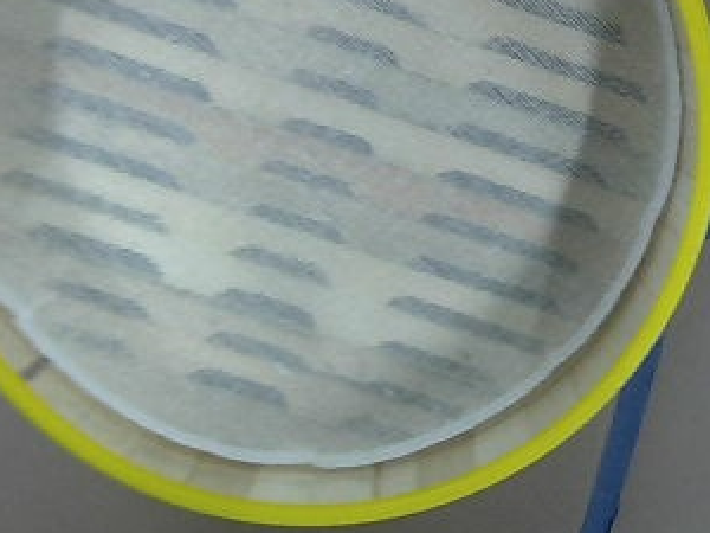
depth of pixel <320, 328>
Roughly 0.347 m.
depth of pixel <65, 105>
Roughly 0.332 m.
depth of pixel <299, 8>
Roughly 0.321 m.
